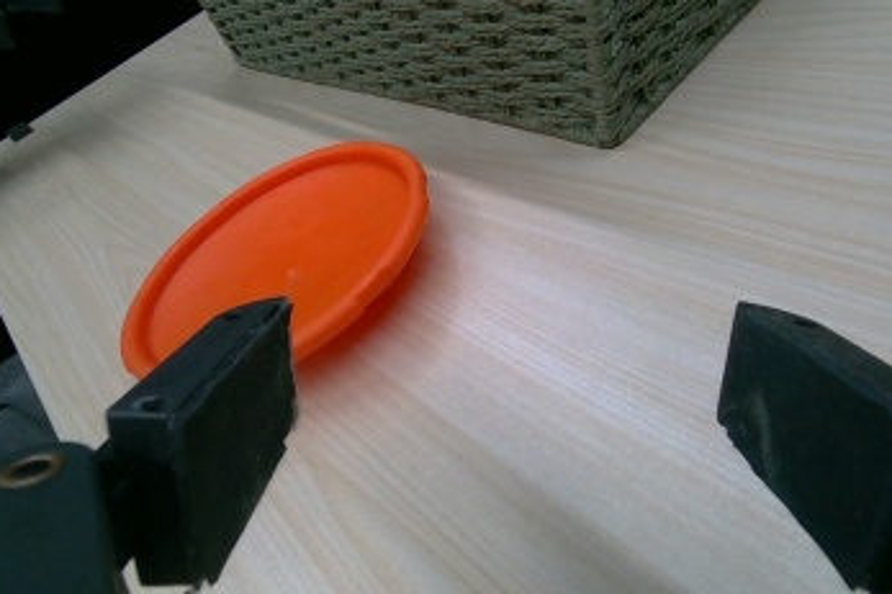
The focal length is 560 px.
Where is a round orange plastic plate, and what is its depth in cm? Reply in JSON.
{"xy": [309, 235], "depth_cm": 26.8}
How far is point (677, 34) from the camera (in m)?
0.246
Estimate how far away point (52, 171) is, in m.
0.465
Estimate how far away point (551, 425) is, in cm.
16.8
